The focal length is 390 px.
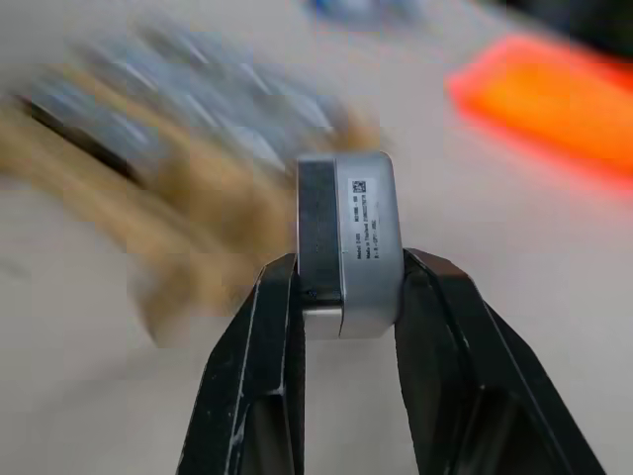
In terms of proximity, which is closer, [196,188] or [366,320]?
[366,320]

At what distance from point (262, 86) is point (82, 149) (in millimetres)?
104

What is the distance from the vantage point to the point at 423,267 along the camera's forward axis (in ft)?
0.255

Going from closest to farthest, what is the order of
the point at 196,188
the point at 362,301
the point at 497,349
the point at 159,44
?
the point at 497,349 → the point at 362,301 → the point at 196,188 → the point at 159,44

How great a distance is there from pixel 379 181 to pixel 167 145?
137 mm

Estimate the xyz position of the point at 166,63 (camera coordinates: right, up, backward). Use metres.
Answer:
(-0.081, 0.098, -0.221)

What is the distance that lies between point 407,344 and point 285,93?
185mm

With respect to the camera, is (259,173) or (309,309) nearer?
(309,309)

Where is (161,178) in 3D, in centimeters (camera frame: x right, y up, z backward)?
(-7.1, 2.8, -18.7)

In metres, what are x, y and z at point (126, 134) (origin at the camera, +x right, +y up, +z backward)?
(-0.088, 0.049, -0.187)

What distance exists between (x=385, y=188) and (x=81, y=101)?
181mm

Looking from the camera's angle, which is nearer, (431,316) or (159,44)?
(431,316)

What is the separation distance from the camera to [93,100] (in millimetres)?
201

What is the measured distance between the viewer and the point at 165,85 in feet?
0.697

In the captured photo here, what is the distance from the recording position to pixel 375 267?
0.081 meters

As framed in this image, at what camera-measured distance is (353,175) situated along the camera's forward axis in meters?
0.090

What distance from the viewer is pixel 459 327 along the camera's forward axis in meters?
0.062

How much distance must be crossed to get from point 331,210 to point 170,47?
0.220 metres

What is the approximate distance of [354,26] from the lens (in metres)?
0.393

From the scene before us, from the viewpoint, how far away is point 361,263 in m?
0.082

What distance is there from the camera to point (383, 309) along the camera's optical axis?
0.267ft

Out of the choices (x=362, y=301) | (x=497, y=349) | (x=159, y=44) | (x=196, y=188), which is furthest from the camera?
(x=159, y=44)

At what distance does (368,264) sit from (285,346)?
2.8cm
